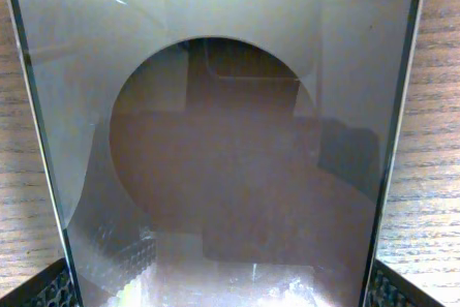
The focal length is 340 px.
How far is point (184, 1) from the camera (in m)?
0.071
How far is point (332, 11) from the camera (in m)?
0.072
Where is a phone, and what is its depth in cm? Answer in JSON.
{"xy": [215, 83], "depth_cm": 7.8}
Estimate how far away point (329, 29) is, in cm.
7.3
